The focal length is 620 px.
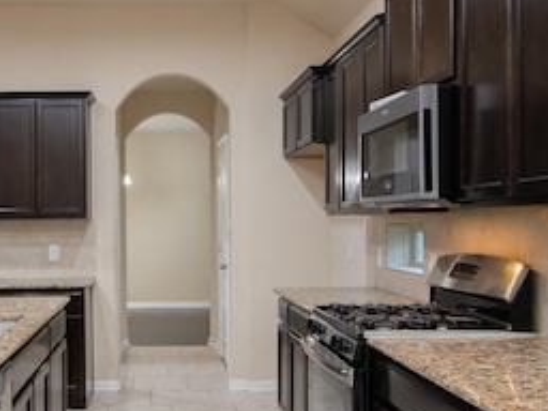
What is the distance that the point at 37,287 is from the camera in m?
4.26

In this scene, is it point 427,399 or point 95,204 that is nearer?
point 427,399

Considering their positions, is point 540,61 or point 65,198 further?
point 65,198

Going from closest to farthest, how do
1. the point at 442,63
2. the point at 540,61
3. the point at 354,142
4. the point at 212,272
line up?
1. the point at 540,61
2. the point at 442,63
3. the point at 354,142
4. the point at 212,272

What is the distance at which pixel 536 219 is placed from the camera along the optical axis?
265cm

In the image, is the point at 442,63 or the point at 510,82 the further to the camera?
the point at 442,63

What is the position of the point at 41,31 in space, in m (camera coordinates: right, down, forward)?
(-1.89, -1.42, 4.83)

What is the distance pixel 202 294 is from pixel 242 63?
552cm

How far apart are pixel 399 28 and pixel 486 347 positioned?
1.43 metres

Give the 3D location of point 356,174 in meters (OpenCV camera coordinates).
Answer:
(0.42, -0.17, 3.63)

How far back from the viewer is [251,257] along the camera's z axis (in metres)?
5.12

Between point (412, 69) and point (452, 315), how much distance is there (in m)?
1.09

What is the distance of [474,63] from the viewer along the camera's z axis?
2359 millimetres

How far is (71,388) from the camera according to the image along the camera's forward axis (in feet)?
14.1

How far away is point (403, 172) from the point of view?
107 inches

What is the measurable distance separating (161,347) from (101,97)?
120 inches

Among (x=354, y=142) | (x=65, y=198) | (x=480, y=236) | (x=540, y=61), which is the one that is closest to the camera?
(x=540, y=61)

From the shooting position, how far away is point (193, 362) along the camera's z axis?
602cm

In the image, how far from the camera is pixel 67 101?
4586 mm

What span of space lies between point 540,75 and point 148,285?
27.4ft

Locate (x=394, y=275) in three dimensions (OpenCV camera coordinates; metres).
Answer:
(0.70, 0.43, 4.06)

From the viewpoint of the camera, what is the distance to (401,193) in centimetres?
275

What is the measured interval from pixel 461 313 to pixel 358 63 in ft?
4.79
